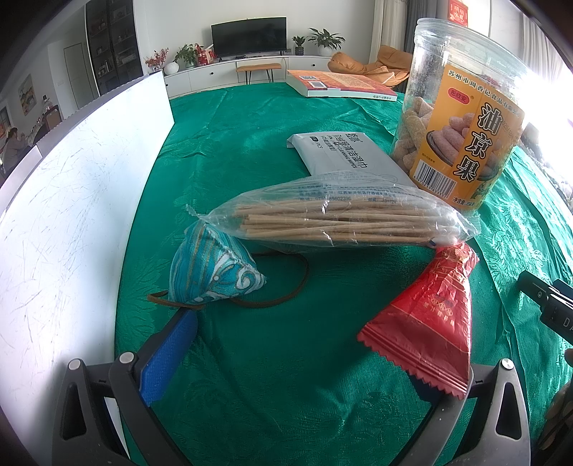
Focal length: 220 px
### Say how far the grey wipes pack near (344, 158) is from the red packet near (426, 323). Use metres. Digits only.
0.148

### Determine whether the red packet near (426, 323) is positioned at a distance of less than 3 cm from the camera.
no

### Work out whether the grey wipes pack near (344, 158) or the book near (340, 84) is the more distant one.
book

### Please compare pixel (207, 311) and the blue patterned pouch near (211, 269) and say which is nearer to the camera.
blue patterned pouch near (211, 269)

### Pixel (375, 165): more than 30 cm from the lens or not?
no

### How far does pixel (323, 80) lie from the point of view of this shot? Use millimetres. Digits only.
364

